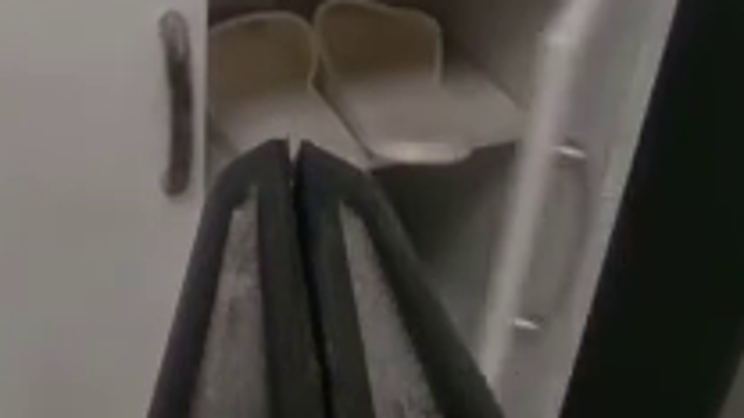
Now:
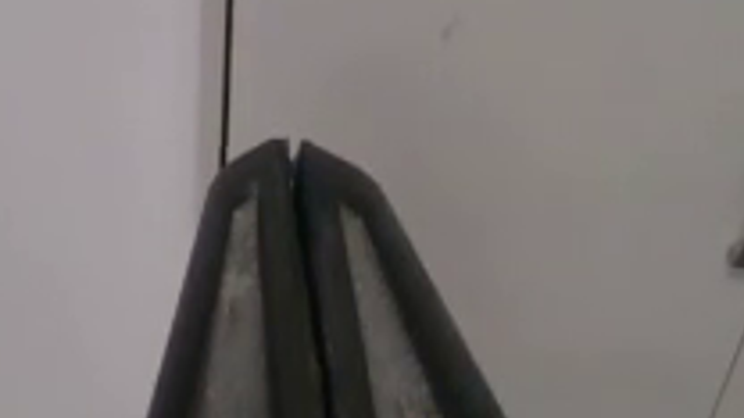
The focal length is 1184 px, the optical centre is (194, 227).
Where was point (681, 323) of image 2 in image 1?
[147, 259]
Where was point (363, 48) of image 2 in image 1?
out of view
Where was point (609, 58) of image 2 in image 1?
out of view
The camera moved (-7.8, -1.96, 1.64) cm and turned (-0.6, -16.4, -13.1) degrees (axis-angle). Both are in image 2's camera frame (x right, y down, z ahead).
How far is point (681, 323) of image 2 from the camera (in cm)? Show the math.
Match in image 1: (147, 259)
Lens distortion: small
Corrected for the turn = (147, 259) rotated by (0.6, 16.4, 13.1) degrees = (484, 275)
Disparity in x = 484 − 681 = -197 px
Pixels from centre = 484 − 194 = 290 px
Depth = (focal length × move right − pixels from centre × move ahead) / disparity = (1184 × (-7.8) − 290 × 1.64) / (-197) = (-9235.2 − 475.6) / (-197) = -9710.8 / (-197) = 49.3 cm
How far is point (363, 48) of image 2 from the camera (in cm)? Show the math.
Match in image 1: out of view, so can't triangulate
Estimated depth ≈ 40.4 cm
